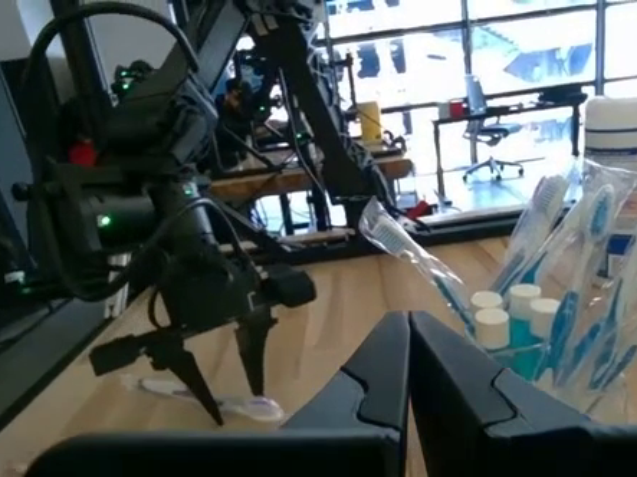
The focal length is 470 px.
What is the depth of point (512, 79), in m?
4.372
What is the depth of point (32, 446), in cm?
39.9
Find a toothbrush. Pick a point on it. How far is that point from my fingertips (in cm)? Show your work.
Where the fingertips would meet: pixel (416, 332), depth ≈ 10.9 cm
Toothbrush: pixel (597, 214), depth ≈ 26.4 cm
Forward = object depth - fingertip depth = 26.4 - 10.9 = 15.5 cm
Right of the fingertips ≈ 11.8 cm
Down from the fingertips ≈ -4.0 cm
Total distance = sqrt(forward^2 + right^2 + down^2) = sqrt(15.5^2 + 11.8^2 + (-4.0)^2) = 19.9 cm
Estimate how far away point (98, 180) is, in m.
0.321
